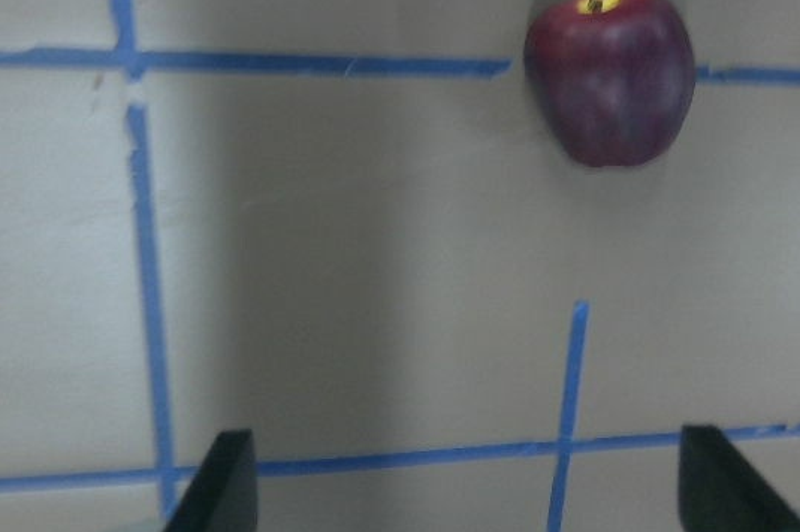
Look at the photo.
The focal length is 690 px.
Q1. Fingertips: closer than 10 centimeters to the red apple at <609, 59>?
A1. No

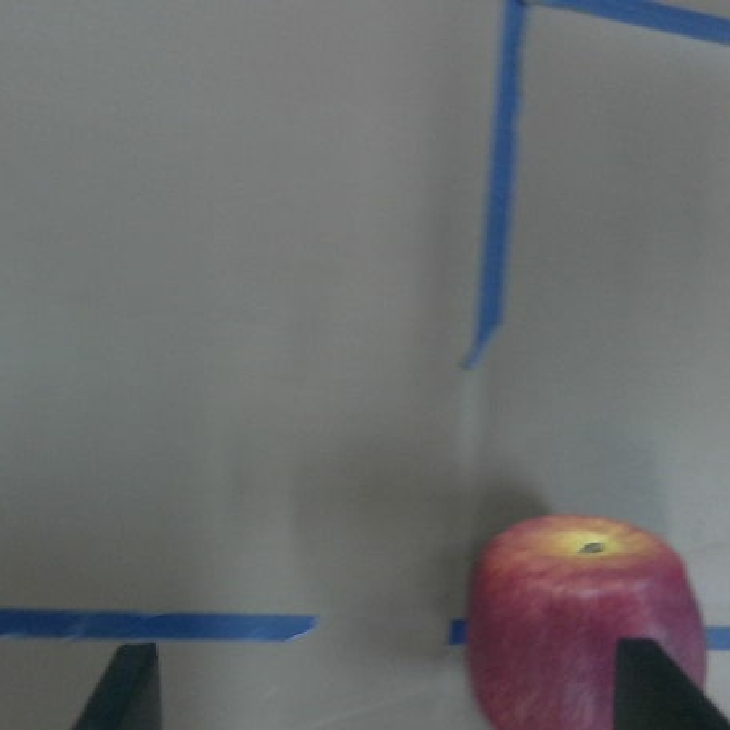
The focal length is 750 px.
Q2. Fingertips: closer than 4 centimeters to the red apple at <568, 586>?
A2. No

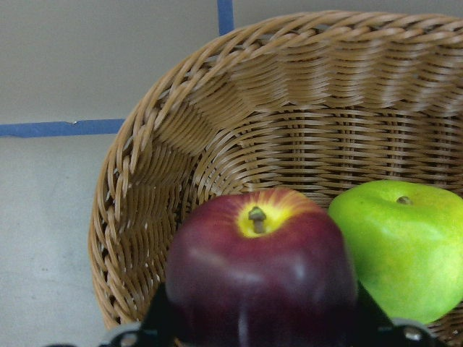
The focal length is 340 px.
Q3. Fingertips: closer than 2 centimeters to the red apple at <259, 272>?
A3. No

